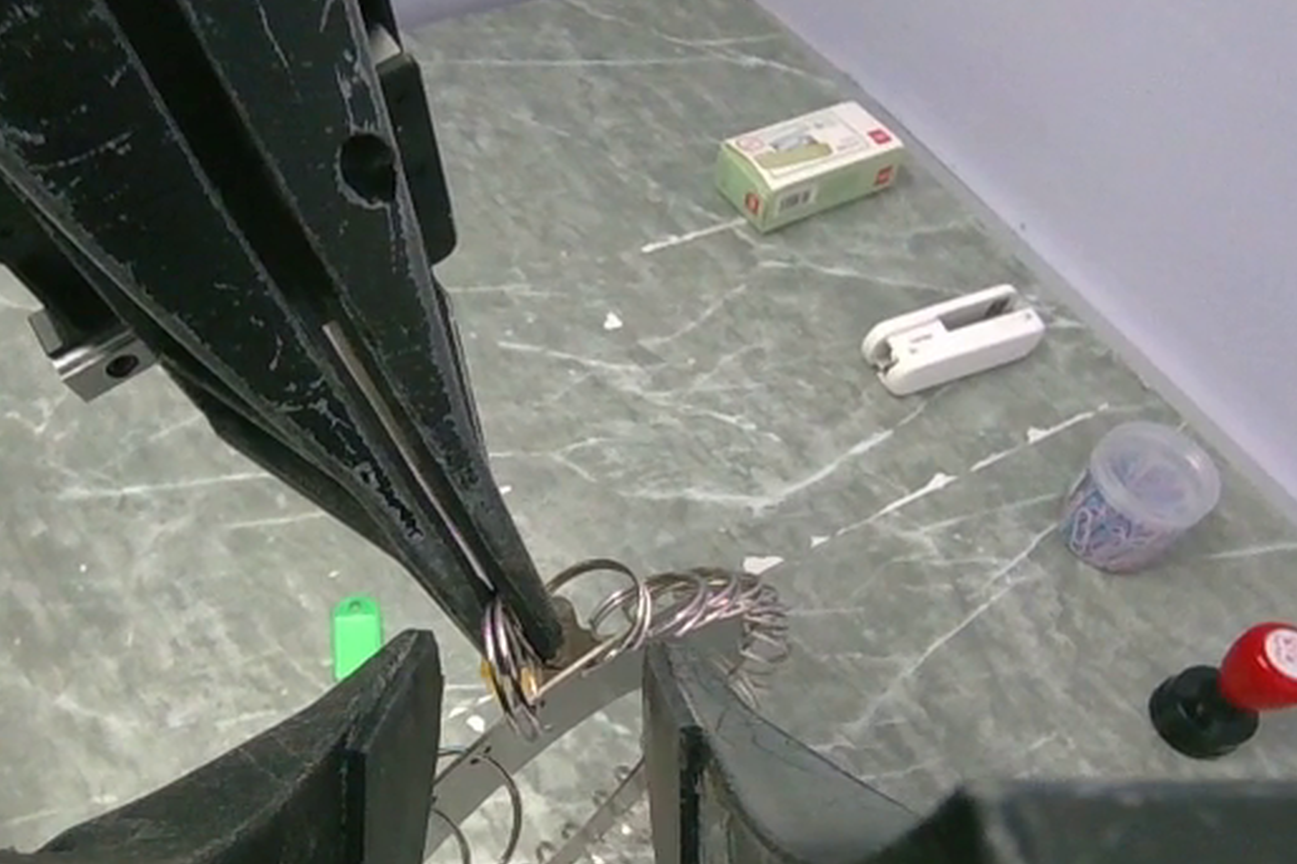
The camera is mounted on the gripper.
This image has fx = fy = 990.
Can you estimate how wide the white clip actually is?

approx. 4.4 centimetres

What's the depth of the green key in this frame?

approx. 47.2 centimetres

Length of the white clip (longest side)?

approx. 10.1 centimetres

